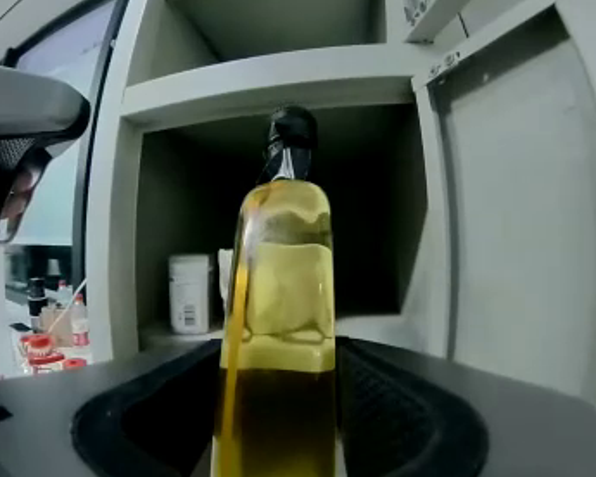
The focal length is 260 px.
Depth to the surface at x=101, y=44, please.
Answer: roughly 109.4 cm
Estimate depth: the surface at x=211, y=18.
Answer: roughly 29.9 cm
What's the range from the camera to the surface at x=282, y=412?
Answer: roughly 8.5 cm
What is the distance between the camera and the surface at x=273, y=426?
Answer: roughly 8.4 cm
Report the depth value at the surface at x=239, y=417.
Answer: roughly 8.4 cm
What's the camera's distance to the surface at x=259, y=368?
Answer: roughly 8.3 cm
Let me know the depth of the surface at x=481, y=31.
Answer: roughly 9.7 cm
